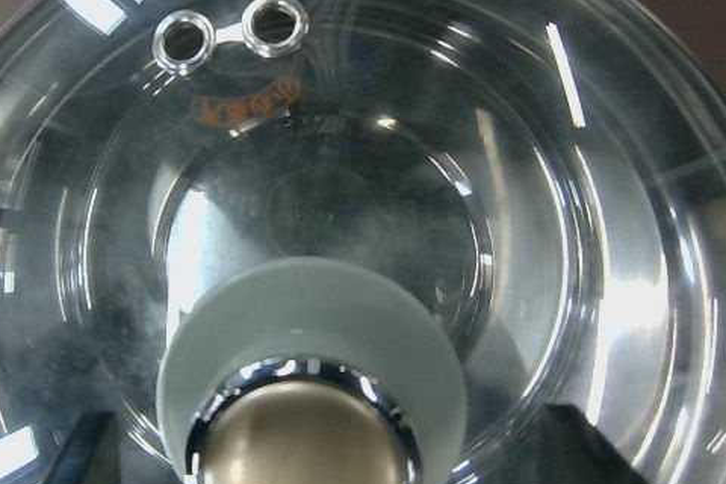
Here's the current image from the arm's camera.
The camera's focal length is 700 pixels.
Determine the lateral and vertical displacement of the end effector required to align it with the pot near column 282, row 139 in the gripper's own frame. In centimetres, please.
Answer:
left: 0.8, up: 5.9
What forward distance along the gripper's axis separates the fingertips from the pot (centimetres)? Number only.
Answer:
10.8
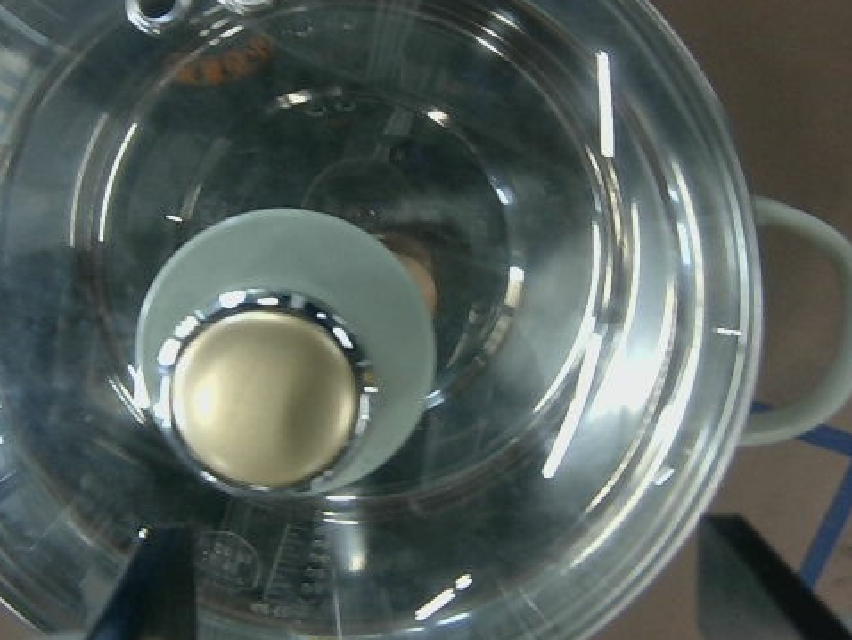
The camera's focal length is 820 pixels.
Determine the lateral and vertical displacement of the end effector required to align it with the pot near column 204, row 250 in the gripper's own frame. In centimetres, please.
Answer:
left: 4.8, up: 5.4
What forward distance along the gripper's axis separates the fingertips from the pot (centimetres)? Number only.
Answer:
1.6
